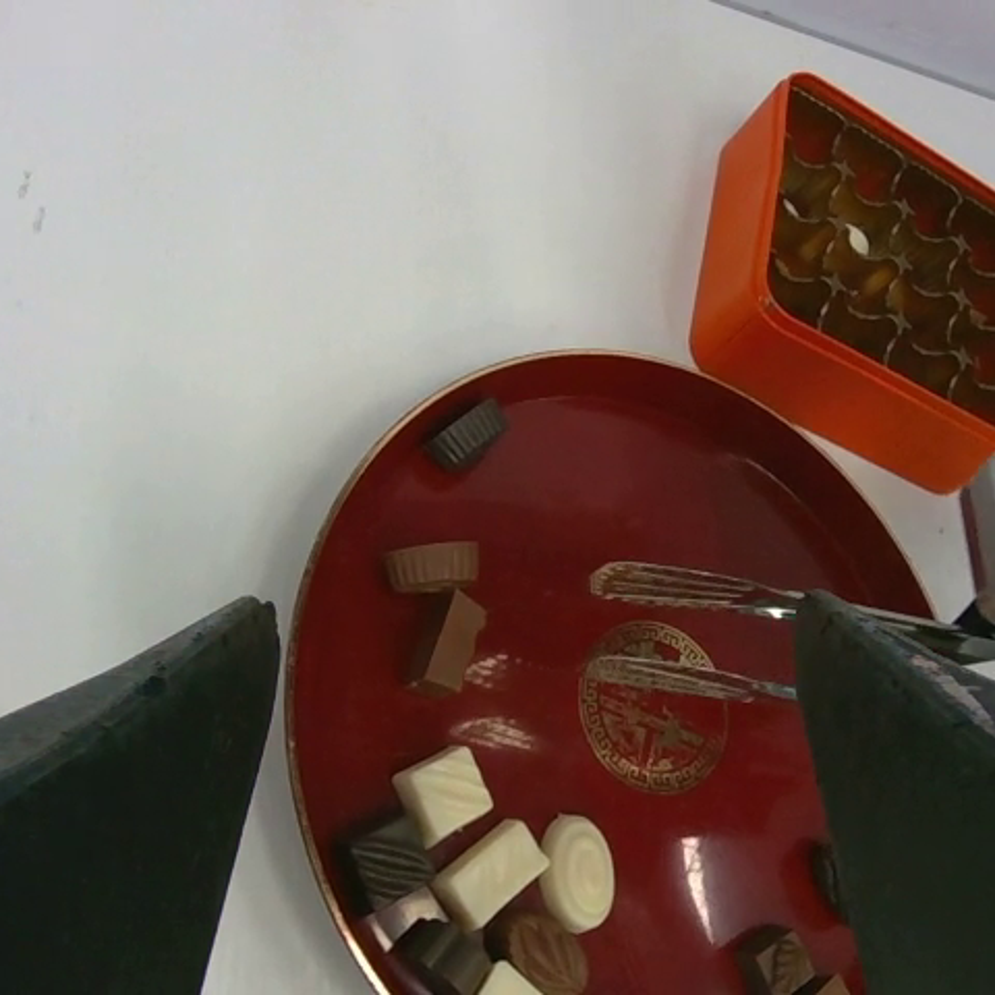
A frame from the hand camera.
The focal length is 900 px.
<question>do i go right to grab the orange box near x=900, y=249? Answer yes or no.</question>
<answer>yes</answer>
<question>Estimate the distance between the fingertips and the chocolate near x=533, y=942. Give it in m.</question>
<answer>0.193 m</answer>
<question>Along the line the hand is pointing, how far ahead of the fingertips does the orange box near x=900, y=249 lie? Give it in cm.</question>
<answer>35.1 cm</answer>
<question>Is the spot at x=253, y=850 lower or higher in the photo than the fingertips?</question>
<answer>lower</answer>
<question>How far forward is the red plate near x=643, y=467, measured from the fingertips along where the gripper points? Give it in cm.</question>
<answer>18.9 cm</answer>
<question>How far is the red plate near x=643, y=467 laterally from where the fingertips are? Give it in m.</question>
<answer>right 0.048 m</answer>
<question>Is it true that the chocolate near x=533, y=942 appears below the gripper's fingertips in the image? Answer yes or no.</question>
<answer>yes</answer>
